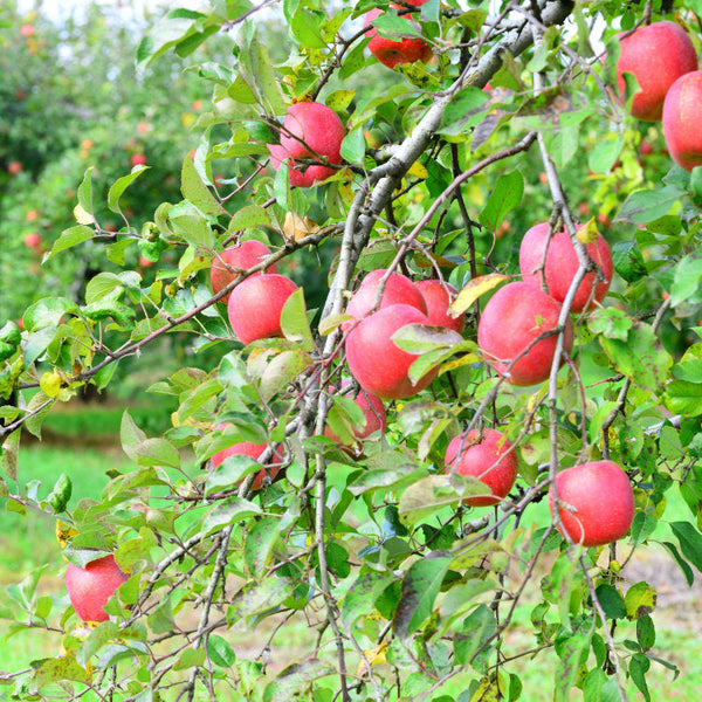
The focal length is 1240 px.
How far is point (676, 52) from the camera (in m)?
0.982
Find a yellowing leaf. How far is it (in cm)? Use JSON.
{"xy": [475, 291], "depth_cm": 102.3}
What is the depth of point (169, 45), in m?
0.971
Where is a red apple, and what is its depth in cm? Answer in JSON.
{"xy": [521, 332], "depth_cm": 100.2}
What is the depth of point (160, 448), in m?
1.117
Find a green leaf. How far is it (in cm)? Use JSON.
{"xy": [436, 495], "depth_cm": 93.2}
